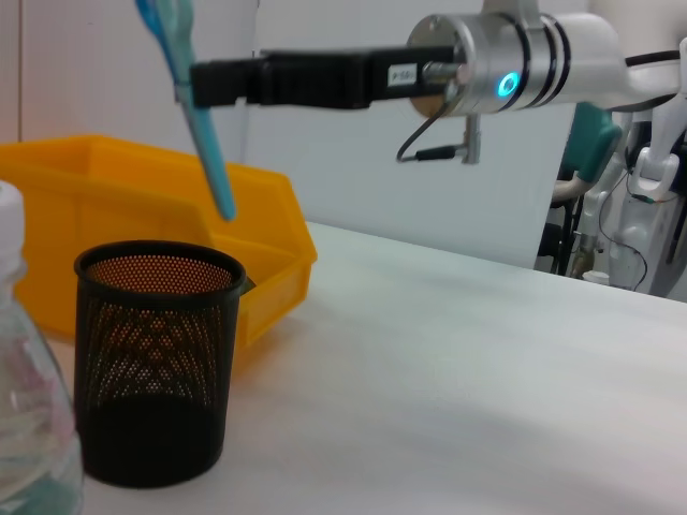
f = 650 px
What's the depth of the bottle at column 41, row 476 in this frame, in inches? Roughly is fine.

6 inches

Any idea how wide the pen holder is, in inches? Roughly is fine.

3 inches

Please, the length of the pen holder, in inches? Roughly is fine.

5 inches

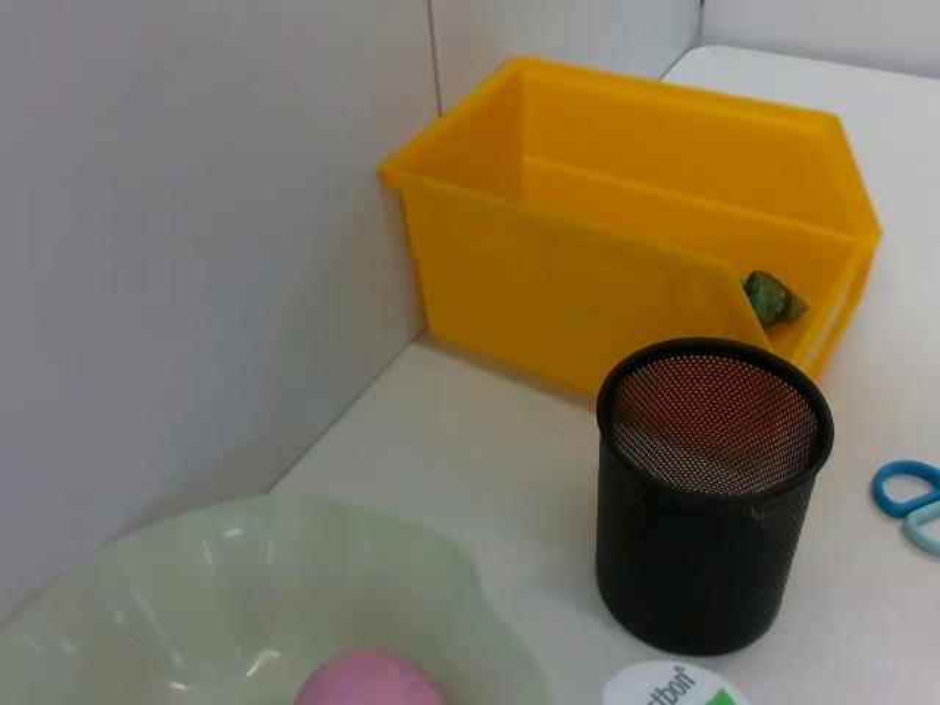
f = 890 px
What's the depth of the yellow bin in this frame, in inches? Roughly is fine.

16 inches

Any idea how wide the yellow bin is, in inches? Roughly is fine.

7 inches

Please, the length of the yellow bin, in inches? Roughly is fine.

10 inches

